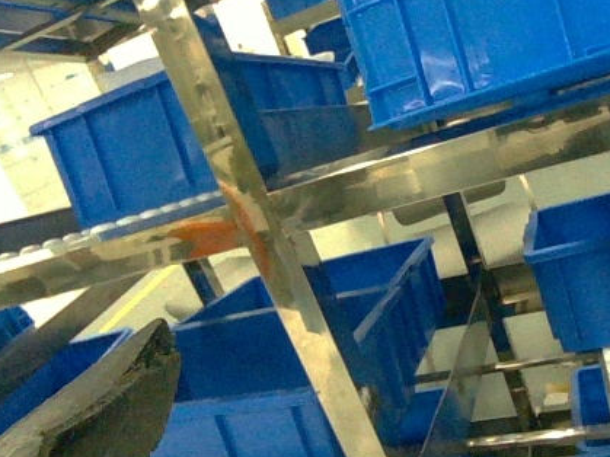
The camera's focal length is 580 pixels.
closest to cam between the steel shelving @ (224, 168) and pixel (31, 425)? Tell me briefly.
Pixel (31, 425).
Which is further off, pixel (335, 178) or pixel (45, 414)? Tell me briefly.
I think pixel (335, 178).
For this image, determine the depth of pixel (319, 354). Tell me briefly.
Maybe 49.1 cm.
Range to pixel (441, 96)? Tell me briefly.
It's about 37.0 cm away.
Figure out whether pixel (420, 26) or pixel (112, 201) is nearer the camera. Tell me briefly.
Looks like pixel (420, 26).
